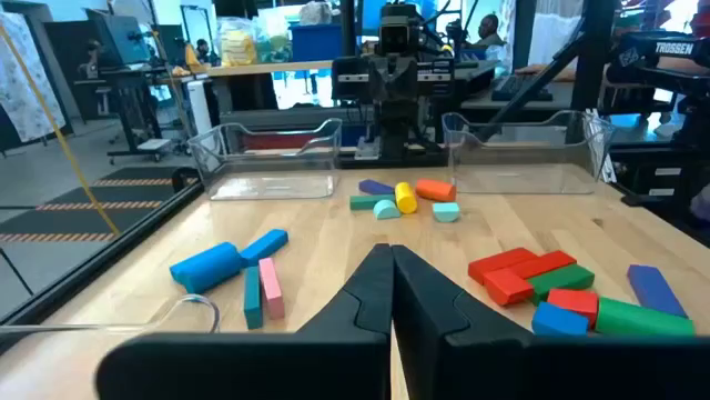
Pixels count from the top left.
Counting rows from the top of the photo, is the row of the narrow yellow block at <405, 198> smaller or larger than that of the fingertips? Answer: The row number is smaller for the narrow yellow block at <405, 198>.
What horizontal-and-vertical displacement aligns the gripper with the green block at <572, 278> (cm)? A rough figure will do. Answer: 20 cm to the right and 13 cm down should do it.
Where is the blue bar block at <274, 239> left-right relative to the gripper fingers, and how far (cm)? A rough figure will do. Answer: Roughly 12 cm to the left for the blue bar block at <274, 239>.
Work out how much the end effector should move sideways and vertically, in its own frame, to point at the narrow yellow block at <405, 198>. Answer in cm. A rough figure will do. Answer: To line the gripper up with the narrow yellow block at <405, 198> in its own frame, it should move 6 cm to the right and 11 cm down.
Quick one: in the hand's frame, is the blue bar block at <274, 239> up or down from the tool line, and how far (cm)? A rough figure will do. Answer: The gripper's vertical error to the blue bar block at <274, 239>, expressed in its own frame, is 14 cm down.
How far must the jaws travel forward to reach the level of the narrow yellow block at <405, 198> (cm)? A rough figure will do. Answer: 39 cm more.
